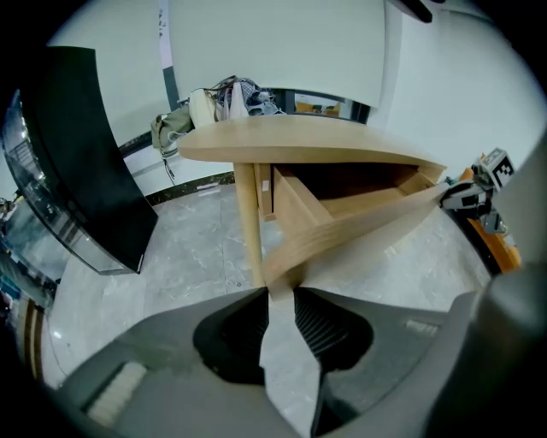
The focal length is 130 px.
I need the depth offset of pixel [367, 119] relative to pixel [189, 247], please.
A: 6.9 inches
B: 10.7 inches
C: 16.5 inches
C
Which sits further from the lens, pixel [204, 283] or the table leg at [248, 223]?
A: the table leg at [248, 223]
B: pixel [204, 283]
B
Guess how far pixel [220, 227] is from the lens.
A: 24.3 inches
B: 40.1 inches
A
